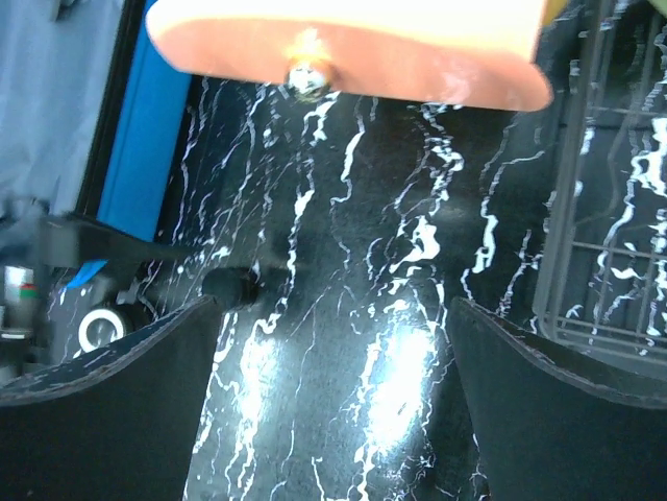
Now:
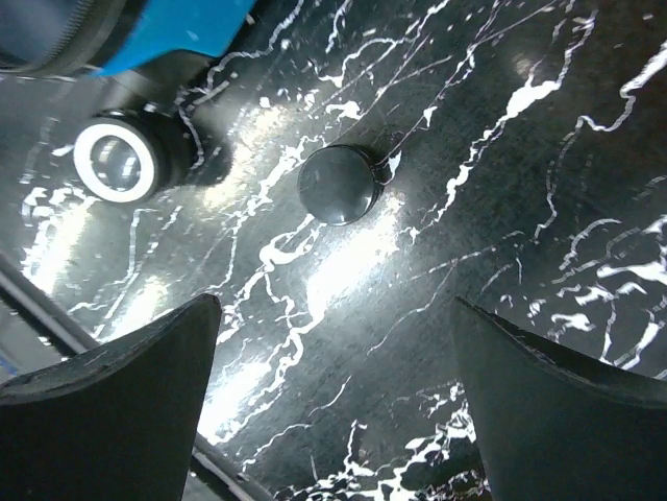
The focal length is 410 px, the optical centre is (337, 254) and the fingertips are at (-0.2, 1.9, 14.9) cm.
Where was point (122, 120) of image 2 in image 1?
[103, 307]
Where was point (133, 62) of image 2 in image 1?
[93, 272]
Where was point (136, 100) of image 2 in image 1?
[109, 295]
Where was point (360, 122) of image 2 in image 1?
[230, 256]
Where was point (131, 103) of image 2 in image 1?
[107, 298]
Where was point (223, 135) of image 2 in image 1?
[164, 299]
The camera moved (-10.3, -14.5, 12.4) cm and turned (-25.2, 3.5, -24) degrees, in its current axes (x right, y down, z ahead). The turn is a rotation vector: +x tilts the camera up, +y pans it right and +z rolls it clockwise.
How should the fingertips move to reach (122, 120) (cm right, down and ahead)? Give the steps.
Match in image 1: (103, 307)
Lens distortion: small
Corrected for the turn = (103, 307) rotated by (25.2, -3.5, 24) degrees = (82, 2)
Disparity in y = 2 - 120 = -118 px
Pixels from centre = 2 - 254 = -252 px
Depth = (focal length * move down - pixels from centre * move ahead) / disparity = (410 * (-14.5) - (-252) * 12.4) / (-118) = (-5945 - (-3124.8)) / (-118) = -2820.2 / (-118) = 23.9 cm
Right of the camera: about -12.7 cm
Down from the camera: about -7.9 cm
Offset = (right, down, depth) - fingertips = (-12.7, -7.9, 23.9) - (-0.2, 1.9, 14.9) = (-12.5, -9.8, 9.0) cm
Is that point where the fingertips would close? no
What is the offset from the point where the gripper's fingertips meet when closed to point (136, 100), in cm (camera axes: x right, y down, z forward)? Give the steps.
Match in image 1: (109, 295)
Lens distortion: small
Corrected for the turn = (109, 295) rotated by (25.2, -3.5, 24) degrees = (92, -10)
Disparity in y = -10 - 100 = -110 px
Pixels from centre = -10 - 254 = -264 px
Depth = (focal length * move down - pixels from centre * move ahead) / disparity = (410 * (-14.5) - (-264) * 12.4) / (-110) = (-5945 - (-3273.6)) / (-110) = -2671.4 / (-110) = 24.3 cm
Right of the camera: about -12.1 cm
Down from the camera: about -9.3 cm
Offset = (right, down, depth) - fingertips = (-12.1, -9.3, 24.3) - (-0.2, 1.9, 14.9) = (-11.9, -11.2, 9.4) cm
Is that point where the fingertips would close? no
